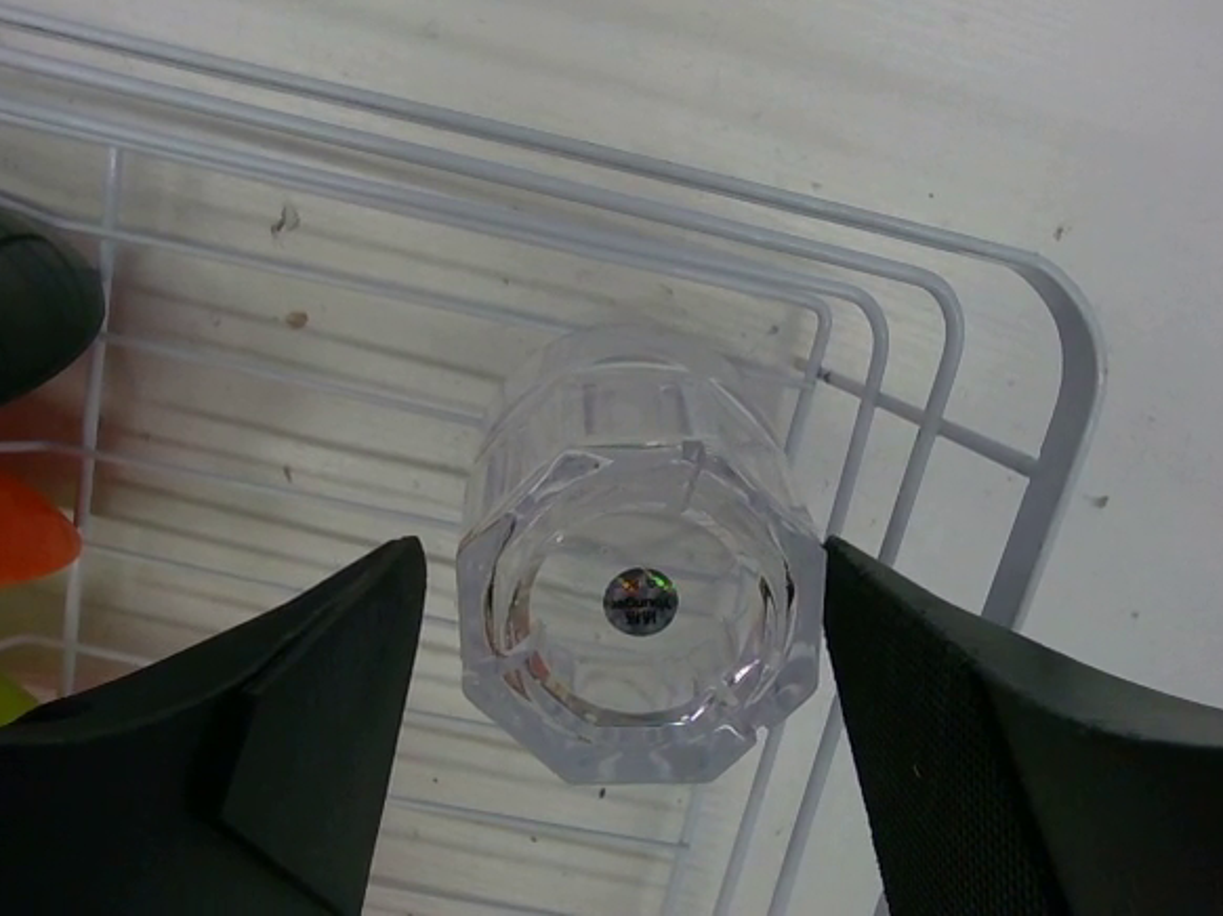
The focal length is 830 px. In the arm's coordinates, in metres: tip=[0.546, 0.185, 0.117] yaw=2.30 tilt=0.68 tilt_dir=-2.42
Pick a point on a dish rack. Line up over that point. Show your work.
Dish rack: pixel (333, 259)
Spot straight below the gripper: (614, 524)
Gap right in the picture ~ -0.081 m
Gap up in the picture ~ 0.048 m
Picture right, in the arm's axes = (cos(yaw), sin(yaw)) = (cos(2.30), sin(2.30)) = (-0.666, 0.746)
Picture up, in the arm's axes = (-sin(yaw), cos(yaw)) = (-0.746, -0.666)
Move = gap right * picture right + gap up * picture up = -0.081 * (-0.666, 0.746) + 0.048 * (-0.746, -0.666) = (0.018, -0.092) m
New position = tip + move = (0.546, 0.185) + (0.018, -0.092) = (0.564, 0.093) m
Length of the move = sqrt(0.018**2 + (-0.092)**2) = 0.094 m
Lined up already (within 0.02 m)? 0.094 >= 0.02, so no
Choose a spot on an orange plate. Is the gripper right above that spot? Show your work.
Orange plate: pixel (1, 536)
Spot straight below the gripper: (614, 524)
Gap right in the picture ~ -0.135 m
Gap up in the picture ~ -0.013 m
Picture right, in the arm's axes = (cos(yaw), sin(yaw)) = (cos(2.30), sin(2.30)) = (-0.666, 0.746)
Picture up, in the arm's axes = (-sin(yaw), cos(yaw)) = (-0.746, -0.666)
Move = gap right * picture right + gap up * picture up = -0.135 * (-0.666, 0.746) + (-0.013) * (-0.746, -0.666) = (0.100, -0.092) m
New position = tip + move = (0.546, 0.185) + (0.100, -0.092) = (0.646, 0.093) m
Length of the move = sqrt(0.100**2 + (-0.092)**2) = 0.136 m
Lined up (within 0.02 m)? 0.136 >= 0.02, so no
